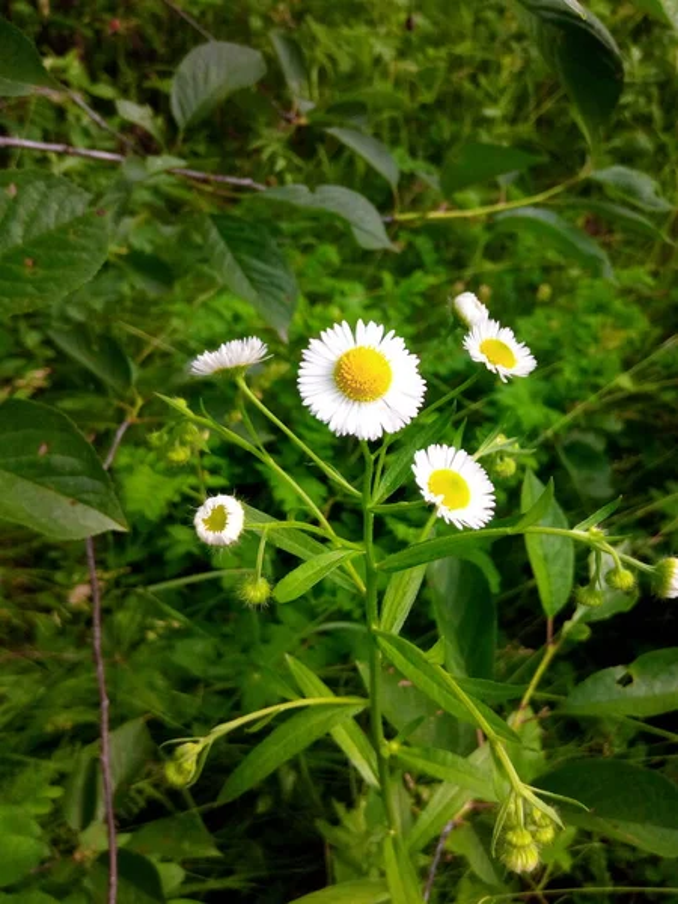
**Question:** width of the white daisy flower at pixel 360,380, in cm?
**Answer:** Approximately 1.8 cm.

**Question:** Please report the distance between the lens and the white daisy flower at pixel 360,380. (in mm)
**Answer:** Its depth is about 169 mm.

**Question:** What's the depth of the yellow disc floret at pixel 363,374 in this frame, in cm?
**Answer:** It's about 17.0 cm away.

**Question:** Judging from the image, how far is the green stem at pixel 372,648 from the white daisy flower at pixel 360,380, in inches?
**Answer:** I get 1.5 in.

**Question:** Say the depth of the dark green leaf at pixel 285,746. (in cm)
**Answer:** The dark green leaf at pixel 285,746 sits about 17.1 cm away.

